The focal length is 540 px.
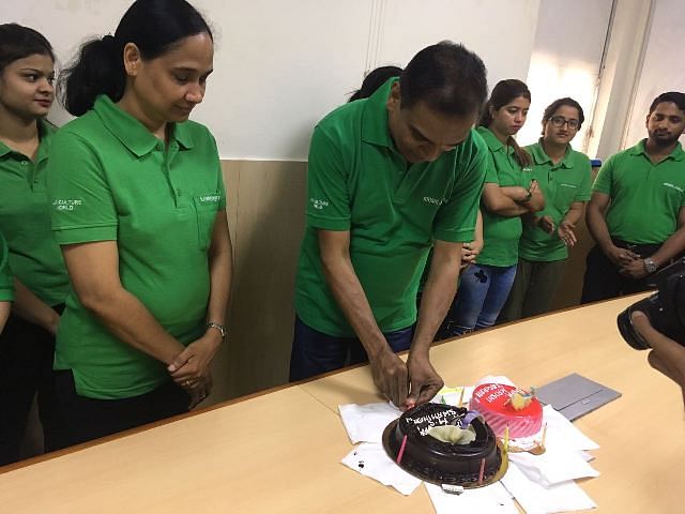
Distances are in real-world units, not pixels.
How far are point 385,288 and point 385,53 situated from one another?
124 centimetres

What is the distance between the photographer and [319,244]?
1434mm

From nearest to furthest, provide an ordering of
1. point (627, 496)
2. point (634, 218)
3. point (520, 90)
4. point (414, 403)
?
point (627, 496)
point (414, 403)
point (520, 90)
point (634, 218)

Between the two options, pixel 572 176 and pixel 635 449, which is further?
pixel 572 176

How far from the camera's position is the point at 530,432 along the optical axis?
1.17 m

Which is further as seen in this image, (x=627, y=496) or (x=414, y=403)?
(x=414, y=403)

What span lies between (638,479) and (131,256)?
1.14 m

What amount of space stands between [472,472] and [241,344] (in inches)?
54.9

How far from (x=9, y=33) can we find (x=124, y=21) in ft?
1.34

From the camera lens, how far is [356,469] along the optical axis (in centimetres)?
102

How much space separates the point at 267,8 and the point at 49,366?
1.36m

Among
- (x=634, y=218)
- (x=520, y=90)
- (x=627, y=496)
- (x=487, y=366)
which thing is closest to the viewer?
(x=627, y=496)

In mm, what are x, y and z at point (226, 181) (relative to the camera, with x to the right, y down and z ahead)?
(-422, -274, 1962)

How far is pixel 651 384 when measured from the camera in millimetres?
1486

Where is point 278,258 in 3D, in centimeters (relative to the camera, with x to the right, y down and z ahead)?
(-26, 1, 223)

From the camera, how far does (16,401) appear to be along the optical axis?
4.93ft

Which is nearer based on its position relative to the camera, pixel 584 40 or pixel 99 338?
pixel 99 338

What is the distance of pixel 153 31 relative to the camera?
1085 millimetres

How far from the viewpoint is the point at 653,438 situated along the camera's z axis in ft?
4.03

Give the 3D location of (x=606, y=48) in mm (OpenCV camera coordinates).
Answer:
(1963, -1549, 4016)

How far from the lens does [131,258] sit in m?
1.15

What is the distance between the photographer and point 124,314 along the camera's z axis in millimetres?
1125

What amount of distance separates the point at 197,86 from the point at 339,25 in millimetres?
1120
